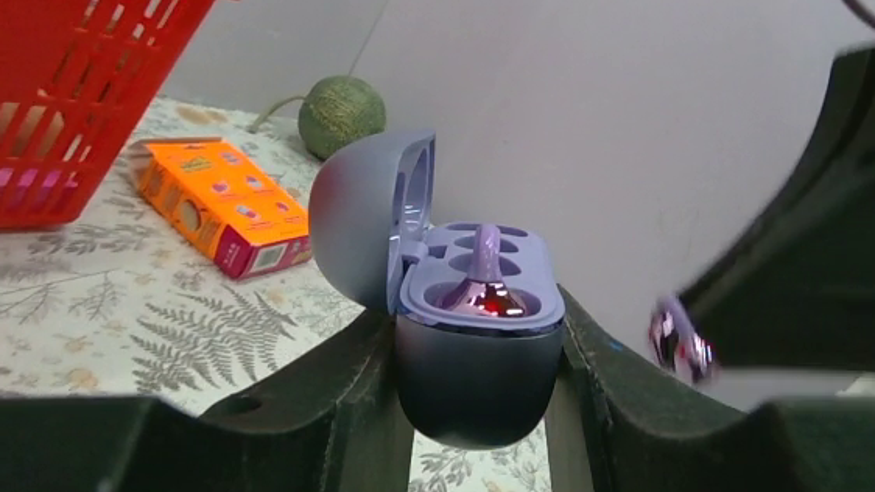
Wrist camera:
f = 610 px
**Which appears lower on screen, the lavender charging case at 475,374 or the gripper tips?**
the lavender charging case at 475,374

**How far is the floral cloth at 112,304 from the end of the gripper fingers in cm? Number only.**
38

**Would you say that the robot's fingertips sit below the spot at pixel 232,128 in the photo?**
yes

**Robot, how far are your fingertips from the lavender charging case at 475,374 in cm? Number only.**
6

